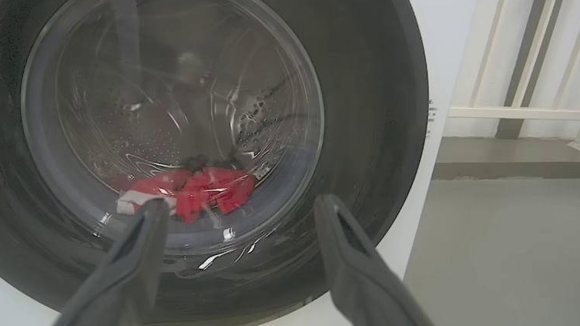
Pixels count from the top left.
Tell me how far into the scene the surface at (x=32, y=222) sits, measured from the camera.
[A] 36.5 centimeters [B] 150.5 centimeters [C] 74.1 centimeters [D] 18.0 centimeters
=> A
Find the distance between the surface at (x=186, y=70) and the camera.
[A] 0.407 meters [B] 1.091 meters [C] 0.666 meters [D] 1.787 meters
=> A
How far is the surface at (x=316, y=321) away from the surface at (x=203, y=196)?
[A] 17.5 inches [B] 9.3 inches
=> B
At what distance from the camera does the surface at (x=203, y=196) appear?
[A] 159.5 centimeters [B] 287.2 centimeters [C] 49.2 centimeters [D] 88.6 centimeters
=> C
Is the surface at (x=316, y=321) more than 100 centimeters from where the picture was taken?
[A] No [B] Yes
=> A
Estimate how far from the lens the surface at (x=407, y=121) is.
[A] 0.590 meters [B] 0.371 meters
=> B
